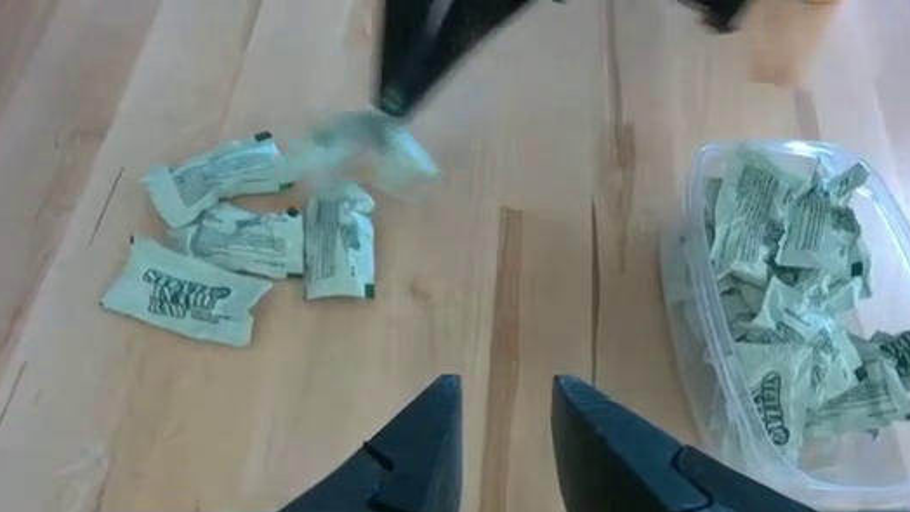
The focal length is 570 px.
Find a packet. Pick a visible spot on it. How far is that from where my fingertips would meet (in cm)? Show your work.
Where the fingertips would meet: pixel (521, 408), depth ≈ 10.9 cm
Packet: pixel (174, 292), depth ≈ 21.4 cm
Ahead = object depth - fingertip depth = 21.4 - 10.9 = 10.5 cm
Right of the fingertips ≈ -12.1 cm
Down from the fingertips ≈ -2.6 cm
Total distance = √(ahead² + right² + down²) = √(10.5² + (-12.1)² + (-2.6)²) = 16.2 cm
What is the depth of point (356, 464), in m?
0.069
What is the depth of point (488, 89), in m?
0.284
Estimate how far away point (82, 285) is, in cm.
21.6
